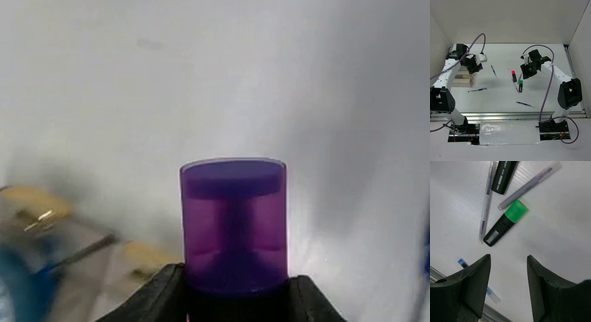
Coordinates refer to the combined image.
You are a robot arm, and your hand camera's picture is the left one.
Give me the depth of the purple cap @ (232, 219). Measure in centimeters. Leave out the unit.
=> 12.8
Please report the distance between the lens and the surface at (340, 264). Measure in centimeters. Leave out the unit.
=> 30.6
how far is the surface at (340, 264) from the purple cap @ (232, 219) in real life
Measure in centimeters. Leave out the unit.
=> 19.6
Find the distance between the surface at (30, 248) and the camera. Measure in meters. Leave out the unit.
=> 0.318
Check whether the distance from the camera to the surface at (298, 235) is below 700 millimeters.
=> yes
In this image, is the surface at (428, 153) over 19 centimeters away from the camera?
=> yes
